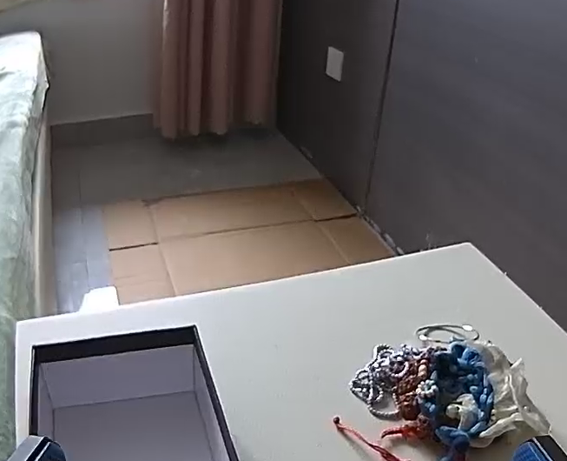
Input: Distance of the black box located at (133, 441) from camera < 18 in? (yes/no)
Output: yes
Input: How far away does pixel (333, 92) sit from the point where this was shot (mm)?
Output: Looks like 1515 mm.
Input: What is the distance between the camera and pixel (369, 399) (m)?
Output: Estimated at 0.347 m.
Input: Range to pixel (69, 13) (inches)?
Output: Roughly 60.2 in from the viewpoint.
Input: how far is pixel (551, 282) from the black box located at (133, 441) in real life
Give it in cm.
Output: Roughly 77.6 cm.
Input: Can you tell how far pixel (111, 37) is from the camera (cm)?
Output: 162.7 cm, roughly.
